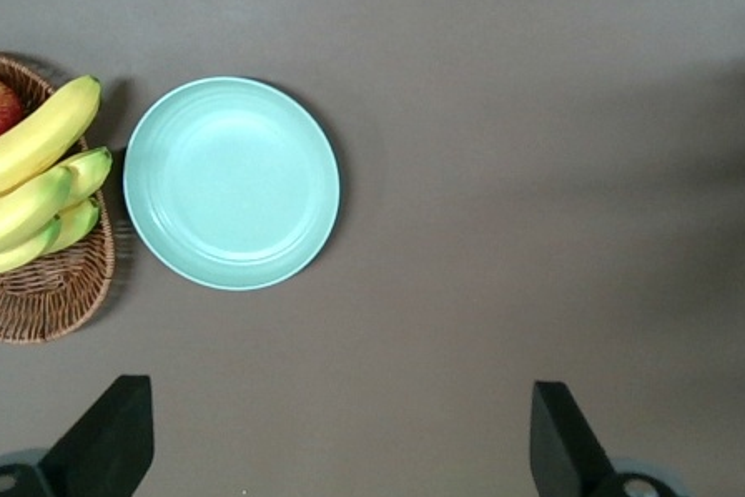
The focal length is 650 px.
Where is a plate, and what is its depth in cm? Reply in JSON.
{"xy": [233, 185], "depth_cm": 60.5}
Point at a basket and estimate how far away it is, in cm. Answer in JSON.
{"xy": [20, 300], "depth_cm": 62.8}
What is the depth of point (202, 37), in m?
0.581
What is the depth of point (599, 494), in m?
0.106
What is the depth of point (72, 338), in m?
0.651
